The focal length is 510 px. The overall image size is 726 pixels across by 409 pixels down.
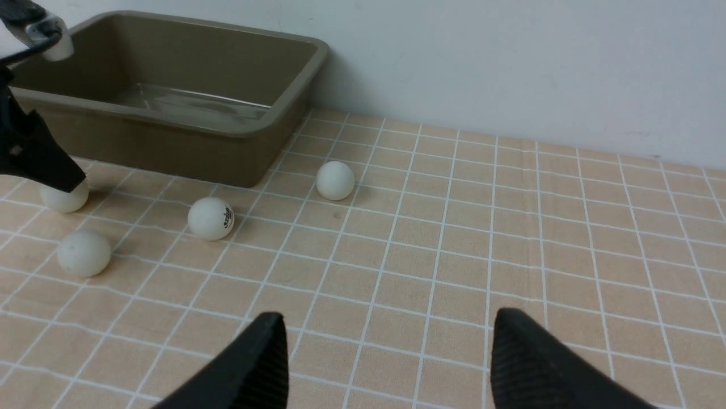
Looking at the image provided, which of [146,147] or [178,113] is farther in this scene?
[178,113]

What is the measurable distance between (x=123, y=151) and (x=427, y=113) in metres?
0.353

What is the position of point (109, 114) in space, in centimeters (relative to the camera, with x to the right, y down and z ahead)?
(-24.6, -9.2, 48.1)

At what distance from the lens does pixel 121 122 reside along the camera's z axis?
49.8 cm

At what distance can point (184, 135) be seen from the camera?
490 millimetres

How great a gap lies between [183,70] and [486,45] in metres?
0.385

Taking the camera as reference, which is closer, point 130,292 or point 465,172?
point 130,292

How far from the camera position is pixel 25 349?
15.19 inches

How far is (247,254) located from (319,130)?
0.722 ft

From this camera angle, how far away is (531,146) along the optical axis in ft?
2.062

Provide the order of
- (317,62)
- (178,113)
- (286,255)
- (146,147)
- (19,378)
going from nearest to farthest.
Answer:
(19,378), (286,255), (146,147), (317,62), (178,113)

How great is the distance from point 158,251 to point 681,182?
560 millimetres

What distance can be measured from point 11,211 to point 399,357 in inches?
15.72

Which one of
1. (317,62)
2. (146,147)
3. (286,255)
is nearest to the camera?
(286,255)

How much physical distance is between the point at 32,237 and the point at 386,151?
0.365 meters

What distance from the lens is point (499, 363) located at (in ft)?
0.365

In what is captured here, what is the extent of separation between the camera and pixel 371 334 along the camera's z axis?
0.410 metres

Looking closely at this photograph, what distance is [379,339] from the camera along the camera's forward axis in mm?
406

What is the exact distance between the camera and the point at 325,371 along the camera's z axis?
38.4 cm

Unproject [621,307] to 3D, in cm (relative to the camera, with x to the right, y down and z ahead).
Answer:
(21.2, 8.0, 44.3)

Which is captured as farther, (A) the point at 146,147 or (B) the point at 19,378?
(A) the point at 146,147

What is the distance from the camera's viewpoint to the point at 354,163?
585mm

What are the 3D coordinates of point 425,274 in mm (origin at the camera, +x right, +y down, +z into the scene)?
(46, 54, 461)
